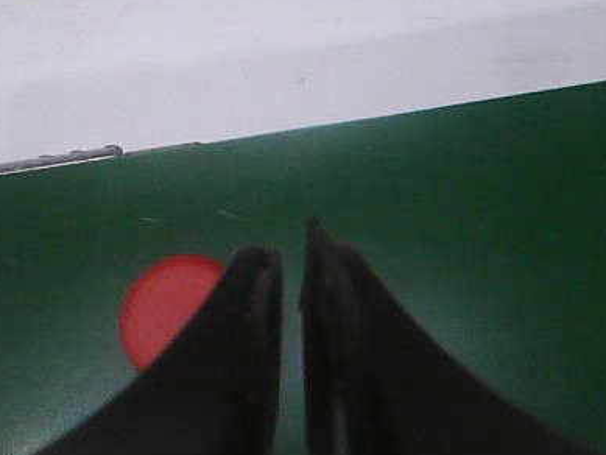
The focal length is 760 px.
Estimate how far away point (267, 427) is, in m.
0.099
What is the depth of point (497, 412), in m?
0.071
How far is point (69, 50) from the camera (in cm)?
42.1
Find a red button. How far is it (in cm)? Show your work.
Location: (169, 293)
Endpoints: (124, 348), (198, 255)
Span in the image = √((198 − 124)² + (348 − 255)²) = 119 px
Actual span ≈ 3.8 cm
Depth = focal length × actual span / span in the image = 760 × 3.8 / 119 = 24.3 cm
